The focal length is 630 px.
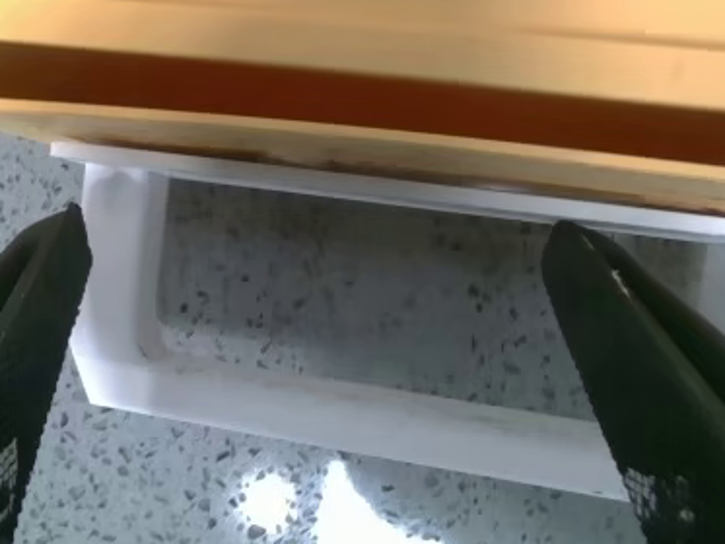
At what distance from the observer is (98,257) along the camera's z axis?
0.135 metres

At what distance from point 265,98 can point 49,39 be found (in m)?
0.035

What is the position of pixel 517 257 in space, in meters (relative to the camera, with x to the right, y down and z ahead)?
(0.039, -0.004, 0.171)

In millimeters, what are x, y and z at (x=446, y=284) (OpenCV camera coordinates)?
(21, 3, 172)

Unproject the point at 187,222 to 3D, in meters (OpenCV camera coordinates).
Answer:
(-0.049, -0.014, 0.172)

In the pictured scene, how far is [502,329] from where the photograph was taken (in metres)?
0.172

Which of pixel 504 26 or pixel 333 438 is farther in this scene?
pixel 333 438

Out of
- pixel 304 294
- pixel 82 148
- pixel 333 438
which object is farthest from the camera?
pixel 304 294

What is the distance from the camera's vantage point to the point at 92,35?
9.3 cm

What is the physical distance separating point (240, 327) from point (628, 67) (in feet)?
0.379

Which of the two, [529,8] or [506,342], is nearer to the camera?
[529,8]

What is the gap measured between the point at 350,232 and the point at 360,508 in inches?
2.96

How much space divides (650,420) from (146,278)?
0.102 m

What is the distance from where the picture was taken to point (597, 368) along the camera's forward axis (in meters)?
0.112

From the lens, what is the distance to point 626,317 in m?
0.102

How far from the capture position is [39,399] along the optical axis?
0.304 ft

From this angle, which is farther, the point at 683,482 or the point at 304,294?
the point at 304,294

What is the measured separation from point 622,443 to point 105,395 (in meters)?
0.105

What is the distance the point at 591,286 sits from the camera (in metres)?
0.114

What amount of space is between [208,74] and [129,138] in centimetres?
2.1

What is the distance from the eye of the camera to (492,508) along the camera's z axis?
0.174 metres

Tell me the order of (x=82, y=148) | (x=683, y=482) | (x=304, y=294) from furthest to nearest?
(x=304, y=294)
(x=82, y=148)
(x=683, y=482)

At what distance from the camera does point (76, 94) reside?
10.8 cm
